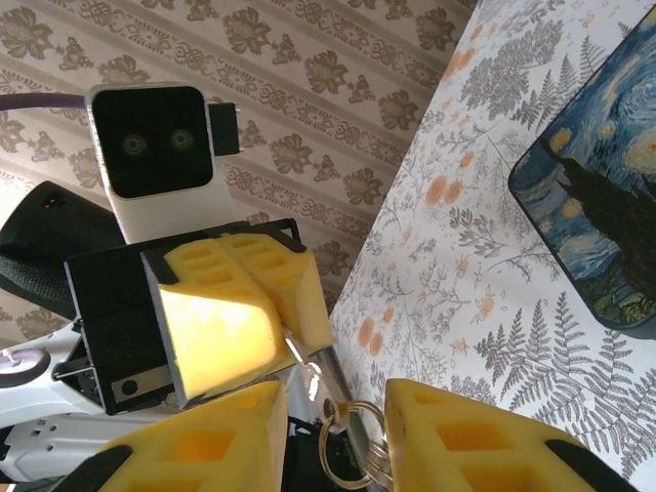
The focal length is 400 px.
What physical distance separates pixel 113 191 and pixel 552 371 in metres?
0.272

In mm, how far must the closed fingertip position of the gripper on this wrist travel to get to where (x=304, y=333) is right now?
21

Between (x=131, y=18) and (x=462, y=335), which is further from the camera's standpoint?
(x=131, y=18)

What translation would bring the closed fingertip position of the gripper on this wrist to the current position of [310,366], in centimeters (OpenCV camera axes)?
(-0.7, -0.4, 1.3)

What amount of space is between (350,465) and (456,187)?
32.7 cm

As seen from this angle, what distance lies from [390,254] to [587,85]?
13.79 inches

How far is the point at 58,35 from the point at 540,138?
2.129ft

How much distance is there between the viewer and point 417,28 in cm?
65.1

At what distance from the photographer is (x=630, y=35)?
200 millimetres

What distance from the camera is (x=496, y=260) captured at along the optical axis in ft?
1.137

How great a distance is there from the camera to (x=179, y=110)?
0.157 m

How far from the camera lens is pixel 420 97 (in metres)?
0.681

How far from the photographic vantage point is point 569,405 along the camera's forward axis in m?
0.240

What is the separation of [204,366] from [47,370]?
24.5cm

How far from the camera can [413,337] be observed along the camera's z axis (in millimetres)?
421

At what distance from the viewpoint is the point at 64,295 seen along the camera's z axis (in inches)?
8.69

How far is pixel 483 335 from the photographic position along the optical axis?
0.329m

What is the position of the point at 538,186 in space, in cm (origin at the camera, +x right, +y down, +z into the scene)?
(11.6, -3.3, 22.3)

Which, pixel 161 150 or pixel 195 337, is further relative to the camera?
pixel 161 150

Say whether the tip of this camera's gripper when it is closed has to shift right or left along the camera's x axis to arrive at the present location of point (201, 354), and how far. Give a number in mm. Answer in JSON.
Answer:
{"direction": "left", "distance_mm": 37}

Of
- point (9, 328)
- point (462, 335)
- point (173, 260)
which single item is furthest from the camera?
point (9, 328)

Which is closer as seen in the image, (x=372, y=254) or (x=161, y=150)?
(x=161, y=150)

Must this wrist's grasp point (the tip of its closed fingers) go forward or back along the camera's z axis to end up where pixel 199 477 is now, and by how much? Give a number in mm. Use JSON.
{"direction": "back", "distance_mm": 35}

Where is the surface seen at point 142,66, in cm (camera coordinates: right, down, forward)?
(-28.0, -26.7, 59.0)

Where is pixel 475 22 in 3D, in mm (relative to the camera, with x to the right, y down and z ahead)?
(205, -318, 563)

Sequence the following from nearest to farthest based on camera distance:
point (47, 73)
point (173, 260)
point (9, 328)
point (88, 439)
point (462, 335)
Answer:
point (173, 260) < point (462, 335) < point (88, 439) < point (47, 73) < point (9, 328)

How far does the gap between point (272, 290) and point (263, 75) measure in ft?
1.943
